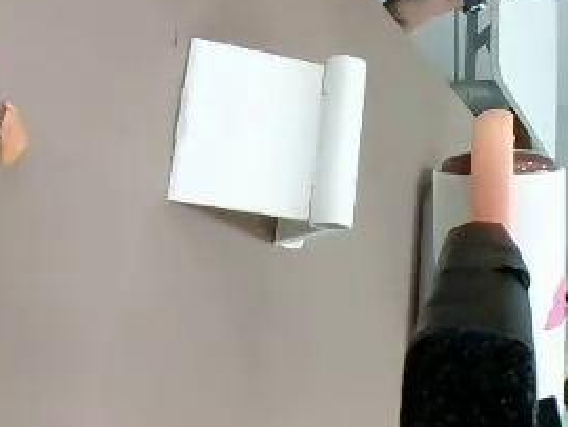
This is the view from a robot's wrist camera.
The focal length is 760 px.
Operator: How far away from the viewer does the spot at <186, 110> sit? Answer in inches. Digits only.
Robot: 18.1
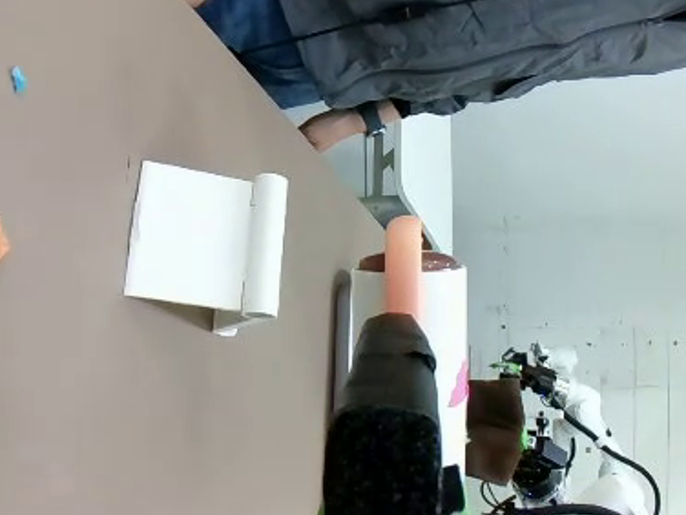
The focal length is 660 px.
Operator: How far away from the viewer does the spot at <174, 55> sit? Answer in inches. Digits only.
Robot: 20.4
